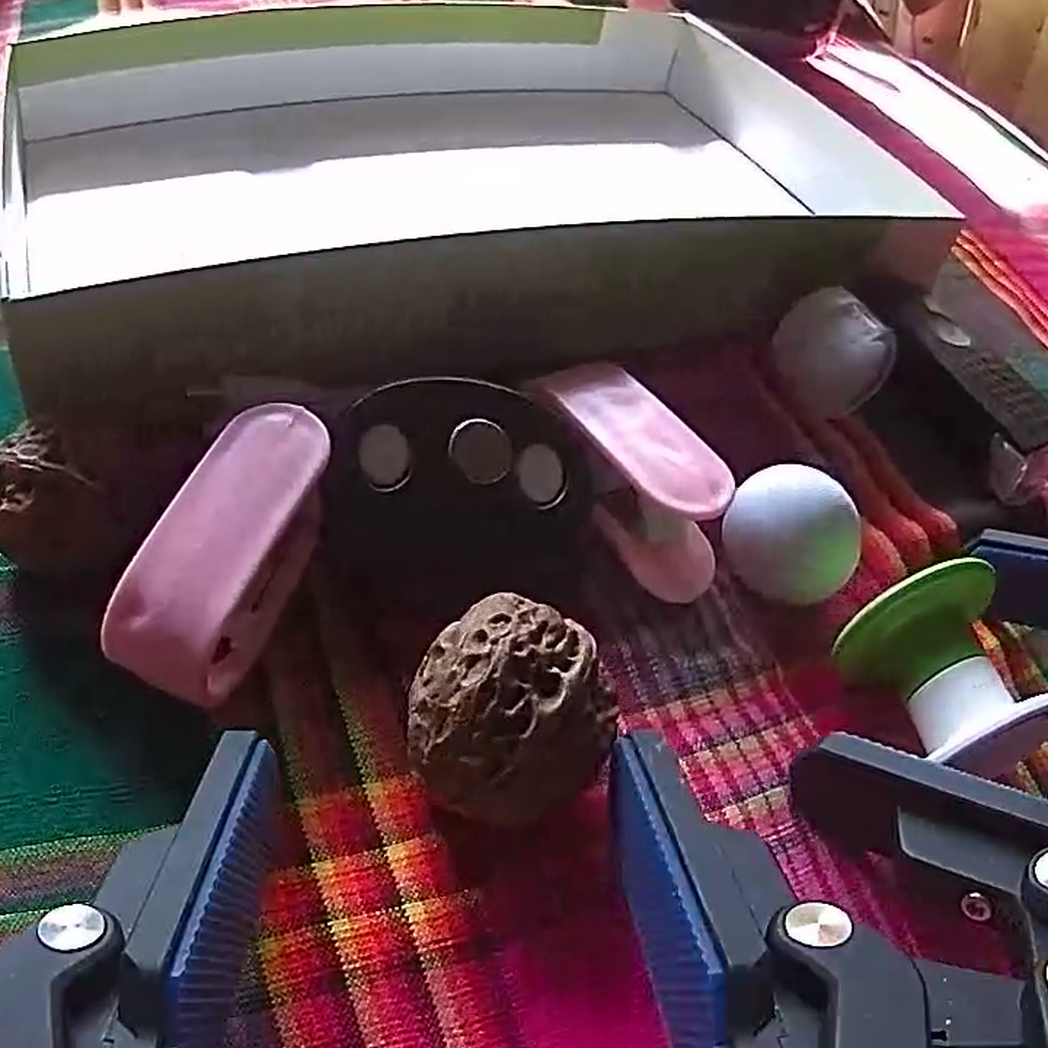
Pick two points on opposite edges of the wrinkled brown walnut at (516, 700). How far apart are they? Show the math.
Actual span: about 3.0 cm
Endpoints: (461, 812), (560, 614)
Span in pixels = sqrt((560 - 461)^2 + (812 - 614)^2) = 221 px
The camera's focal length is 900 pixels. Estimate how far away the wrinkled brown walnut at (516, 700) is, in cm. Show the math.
Distance from the camera = focal length * actual span / span in pixels = 900 * 3.0 / 221 = 12.2 cm
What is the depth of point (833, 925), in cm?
7.4
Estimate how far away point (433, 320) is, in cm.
17.3
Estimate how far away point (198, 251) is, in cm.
20.7
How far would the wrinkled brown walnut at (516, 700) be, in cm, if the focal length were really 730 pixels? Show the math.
Distance from the camera = focal length * actual span / span in pixels = 730 * 3.0 / 221 = 9.9 cm
